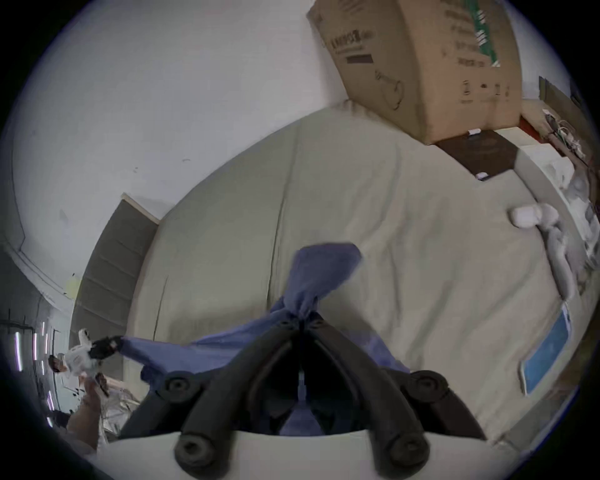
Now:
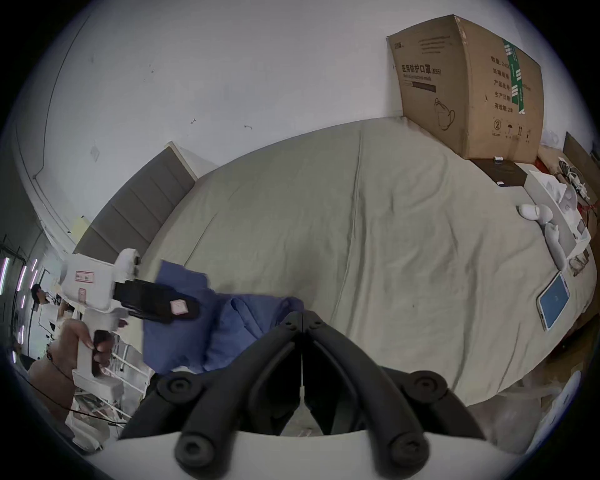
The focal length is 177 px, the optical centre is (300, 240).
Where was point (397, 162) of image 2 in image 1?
[332, 176]
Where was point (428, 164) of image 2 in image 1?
[373, 170]
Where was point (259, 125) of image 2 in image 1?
[197, 154]
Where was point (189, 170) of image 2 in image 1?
[149, 215]
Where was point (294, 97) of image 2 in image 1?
[221, 114]
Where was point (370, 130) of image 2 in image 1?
[308, 131]
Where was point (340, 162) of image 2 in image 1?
[267, 191]
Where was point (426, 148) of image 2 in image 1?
[373, 142]
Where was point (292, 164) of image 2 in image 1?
[225, 201]
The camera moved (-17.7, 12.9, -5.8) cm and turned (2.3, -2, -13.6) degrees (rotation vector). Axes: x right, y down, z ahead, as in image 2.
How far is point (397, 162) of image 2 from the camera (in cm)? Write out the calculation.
Same point in image 1: (332, 176)
Lens distortion: too large to triangulate
Depth ≈ 45.6 cm
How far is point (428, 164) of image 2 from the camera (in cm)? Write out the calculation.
Same point in image 1: (373, 170)
Lens distortion: too large to triangulate
Depth ≈ 40.6 cm
